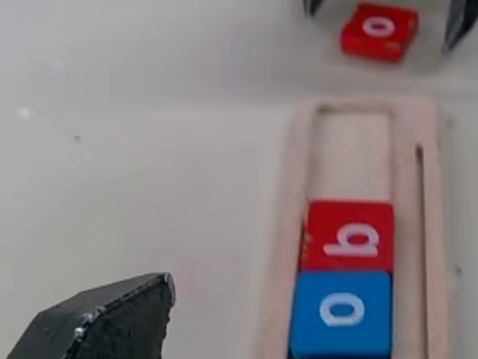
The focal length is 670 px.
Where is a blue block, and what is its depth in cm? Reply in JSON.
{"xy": [339, 305], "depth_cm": 21.2}
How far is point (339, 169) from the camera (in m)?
0.255
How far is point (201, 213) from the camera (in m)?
0.243
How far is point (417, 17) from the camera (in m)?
0.306
